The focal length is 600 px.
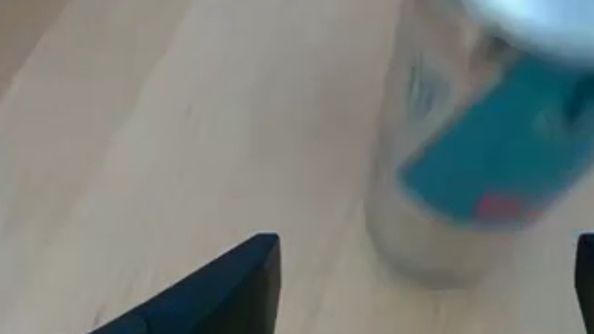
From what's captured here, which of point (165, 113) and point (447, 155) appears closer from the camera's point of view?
point (447, 155)

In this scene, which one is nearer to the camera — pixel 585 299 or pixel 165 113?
pixel 585 299

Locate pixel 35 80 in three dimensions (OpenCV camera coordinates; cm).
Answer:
(-9.7, -3.3, 23.7)

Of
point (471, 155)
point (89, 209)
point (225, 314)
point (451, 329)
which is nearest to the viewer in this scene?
point (225, 314)

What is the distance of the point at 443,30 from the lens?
98 millimetres

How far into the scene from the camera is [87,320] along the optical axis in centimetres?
19.8

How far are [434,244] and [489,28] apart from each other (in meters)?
0.089

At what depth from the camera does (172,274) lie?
203 mm

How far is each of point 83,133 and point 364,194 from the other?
4.08 inches

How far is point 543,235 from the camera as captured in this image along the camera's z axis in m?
0.203

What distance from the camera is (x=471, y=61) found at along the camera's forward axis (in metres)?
0.097

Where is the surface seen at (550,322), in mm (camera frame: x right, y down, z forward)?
(84, 52, 190)

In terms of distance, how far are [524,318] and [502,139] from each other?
0.107 m

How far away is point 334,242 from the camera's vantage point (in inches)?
8.06

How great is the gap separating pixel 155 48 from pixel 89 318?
0.341ft

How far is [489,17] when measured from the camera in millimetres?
88

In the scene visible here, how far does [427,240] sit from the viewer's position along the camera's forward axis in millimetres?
165

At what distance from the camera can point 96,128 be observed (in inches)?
8.94

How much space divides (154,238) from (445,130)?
124mm

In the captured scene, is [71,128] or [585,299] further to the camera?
[71,128]

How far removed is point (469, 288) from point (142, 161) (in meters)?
0.122

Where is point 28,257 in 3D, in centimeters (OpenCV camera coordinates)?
(-8.7, 2.9, 20.7)

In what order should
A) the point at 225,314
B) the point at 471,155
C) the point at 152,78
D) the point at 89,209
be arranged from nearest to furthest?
the point at 225,314 → the point at 471,155 → the point at 89,209 → the point at 152,78
